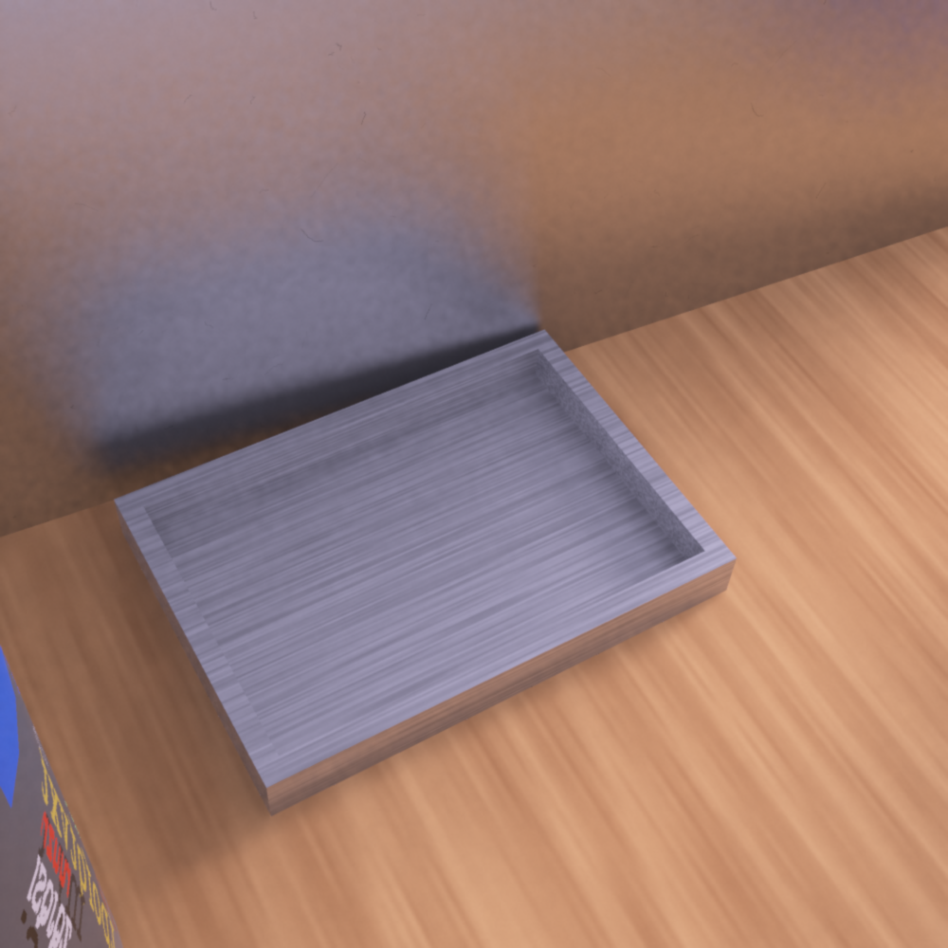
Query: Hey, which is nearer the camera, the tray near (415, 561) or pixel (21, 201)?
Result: pixel (21, 201)
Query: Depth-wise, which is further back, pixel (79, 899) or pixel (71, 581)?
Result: pixel (71, 581)
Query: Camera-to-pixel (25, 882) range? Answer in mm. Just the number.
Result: 157
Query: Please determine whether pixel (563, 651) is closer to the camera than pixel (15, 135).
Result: No.
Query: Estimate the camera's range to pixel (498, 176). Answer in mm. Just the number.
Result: 272
